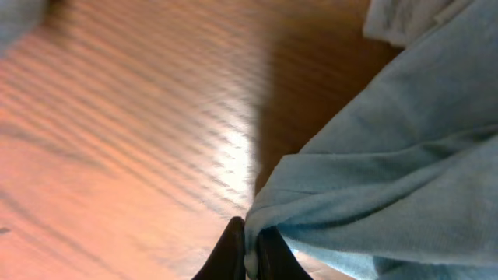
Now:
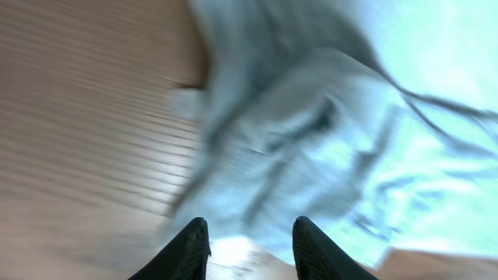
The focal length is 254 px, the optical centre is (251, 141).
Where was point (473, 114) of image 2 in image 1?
out of view
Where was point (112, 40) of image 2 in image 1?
out of view
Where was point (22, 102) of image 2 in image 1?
[134, 52]
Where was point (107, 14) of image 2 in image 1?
out of view
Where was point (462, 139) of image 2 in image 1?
out of view
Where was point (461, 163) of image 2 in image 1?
out of view
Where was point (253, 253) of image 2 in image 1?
out of view
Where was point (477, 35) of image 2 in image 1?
out of view
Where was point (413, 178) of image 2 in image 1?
out of view
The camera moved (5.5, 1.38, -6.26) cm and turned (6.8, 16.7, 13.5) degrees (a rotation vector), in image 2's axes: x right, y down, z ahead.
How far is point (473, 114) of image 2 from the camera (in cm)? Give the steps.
Same point in image 1: out of view, so can't triangulate
Depth ≈ 18.0 cm
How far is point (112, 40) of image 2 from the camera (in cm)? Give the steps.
Same point in image 1: out of view, so can't triangulate
Depth ≈ 14.5 cm
